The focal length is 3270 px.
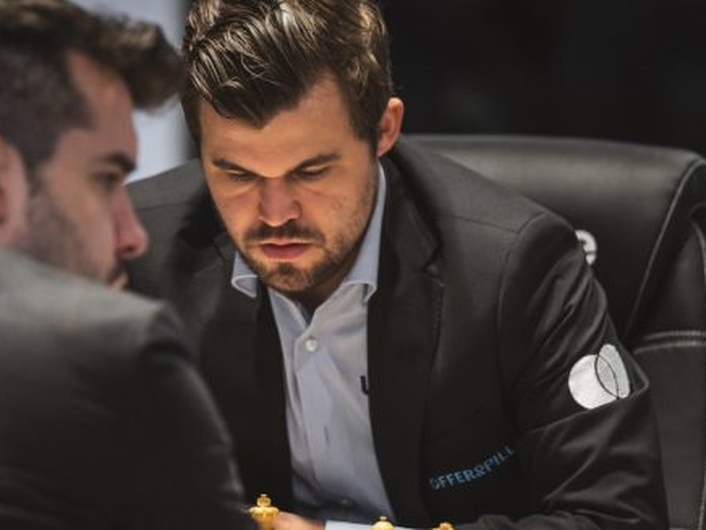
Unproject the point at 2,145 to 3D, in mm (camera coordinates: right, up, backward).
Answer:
(-272, 93, -2529)

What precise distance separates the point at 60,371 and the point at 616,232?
228 cm

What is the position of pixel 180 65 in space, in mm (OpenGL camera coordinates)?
(-149, 172, -2818)

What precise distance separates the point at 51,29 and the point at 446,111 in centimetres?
523

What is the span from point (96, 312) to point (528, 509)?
1.81m

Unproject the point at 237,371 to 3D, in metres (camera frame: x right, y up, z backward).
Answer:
(-0.15, -0.14, -4.16)

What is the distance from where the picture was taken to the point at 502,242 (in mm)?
4109

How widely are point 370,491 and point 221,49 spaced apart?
1.91 feet

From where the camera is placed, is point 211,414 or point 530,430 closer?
point 211,414

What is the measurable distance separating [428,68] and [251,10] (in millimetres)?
3589

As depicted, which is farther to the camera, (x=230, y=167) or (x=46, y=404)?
(x=230, y=167)

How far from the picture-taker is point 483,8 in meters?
7.77

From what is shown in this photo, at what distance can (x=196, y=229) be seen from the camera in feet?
14.2

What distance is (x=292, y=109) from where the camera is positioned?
398 cm

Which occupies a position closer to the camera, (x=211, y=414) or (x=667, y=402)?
(x=211, y=414)

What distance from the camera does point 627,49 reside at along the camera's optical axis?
778 cm

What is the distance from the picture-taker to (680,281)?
175 inches

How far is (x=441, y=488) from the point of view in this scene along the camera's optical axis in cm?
404

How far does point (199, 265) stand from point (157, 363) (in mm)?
1995

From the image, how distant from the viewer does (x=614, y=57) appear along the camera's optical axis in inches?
306

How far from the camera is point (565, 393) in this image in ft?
13.0
